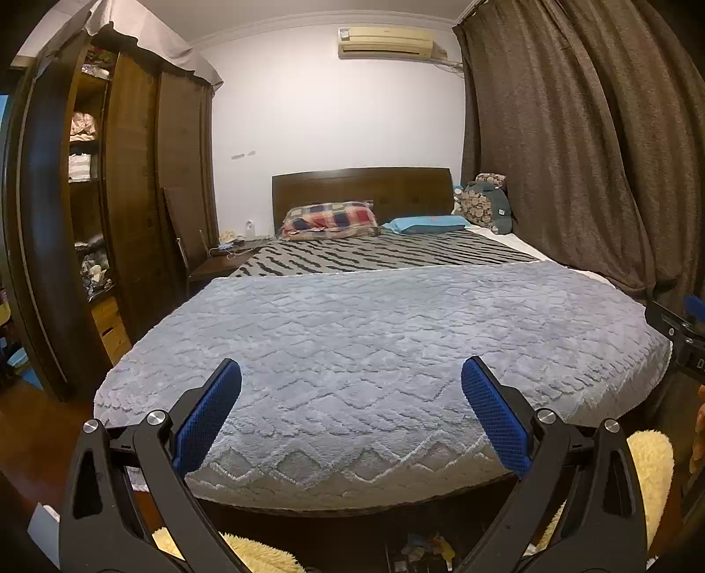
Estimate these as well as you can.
If you stretched a string from the cluttered bedside table near (229,251) straight to the wooden wardrobe near (132,185), how long would it be, in m?
Answer: 0.88 m
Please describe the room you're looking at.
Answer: It's a bedroom with a large bed in the middle, made up with a pale textured cover, striped bedding and a few pillows against a dark headboard. A dark wooden wardrobe with open shelves stands on the left, and long brown curtains hang on the right. An air conditioner is fixed to the white wall above the bed.
How far is the cluttered bedside table near (229,251) from where the picture was taken, in m?
Answer: 1.80 m
Is the wooden wardrobe near (132,185) farther from the camera than the grey-blue fuzzy blanket near (375,344), or is it the other way around?
Answer: The wooden wardrobe
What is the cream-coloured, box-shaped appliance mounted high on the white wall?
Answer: An air conditioner
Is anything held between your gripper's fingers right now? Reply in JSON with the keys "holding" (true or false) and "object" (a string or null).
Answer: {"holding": false, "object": null}
Can you estimate how far the grey-blue fuzzy blanket near (375,344) is from point (318,159), in m?
Answer: 1.86 m
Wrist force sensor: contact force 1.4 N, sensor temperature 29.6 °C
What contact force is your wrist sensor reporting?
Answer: 1.4 N
